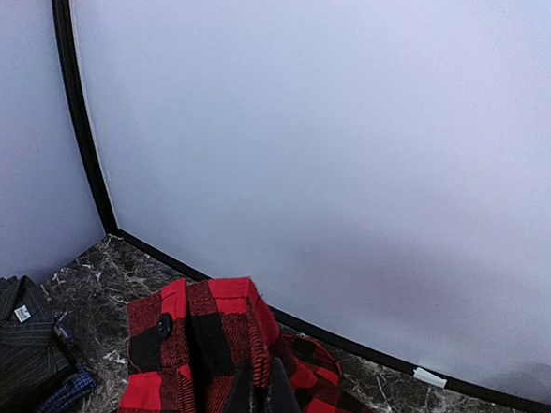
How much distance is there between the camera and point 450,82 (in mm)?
277

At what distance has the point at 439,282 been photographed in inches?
15.46

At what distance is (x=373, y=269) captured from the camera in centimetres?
43.9

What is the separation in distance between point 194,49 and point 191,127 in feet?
0.41

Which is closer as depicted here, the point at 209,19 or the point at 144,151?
the point at 209,19

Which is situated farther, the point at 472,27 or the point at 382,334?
the point at 382,334

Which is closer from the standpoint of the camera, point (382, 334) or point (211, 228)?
point (382, 334)

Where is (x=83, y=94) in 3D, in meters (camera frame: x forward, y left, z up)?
(0.591, 0.420, 0.250)

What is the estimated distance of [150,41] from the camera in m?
0.43

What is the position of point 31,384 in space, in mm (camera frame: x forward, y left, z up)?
(324, 355, -263)

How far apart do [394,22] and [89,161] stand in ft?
2.28

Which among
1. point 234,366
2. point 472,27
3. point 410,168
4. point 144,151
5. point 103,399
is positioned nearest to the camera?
point 234,366

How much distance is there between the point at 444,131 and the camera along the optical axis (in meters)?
0.30

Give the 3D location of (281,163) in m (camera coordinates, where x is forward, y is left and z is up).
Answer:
(0.432, -0.008, 0.058)

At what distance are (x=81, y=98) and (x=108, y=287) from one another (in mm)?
420

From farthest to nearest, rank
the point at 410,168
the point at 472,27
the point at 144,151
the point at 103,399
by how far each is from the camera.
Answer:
the point at 144,151 → the point at 103,399 → the point at 410,168 → the point at 472,27

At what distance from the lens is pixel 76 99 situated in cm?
58.5

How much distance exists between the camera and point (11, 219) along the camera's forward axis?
1.748 ft

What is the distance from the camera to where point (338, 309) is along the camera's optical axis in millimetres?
513

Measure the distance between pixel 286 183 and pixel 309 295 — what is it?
0.687ft

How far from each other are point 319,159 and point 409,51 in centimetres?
17.5

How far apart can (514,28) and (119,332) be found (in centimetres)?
71.6

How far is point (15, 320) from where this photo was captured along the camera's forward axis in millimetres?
379
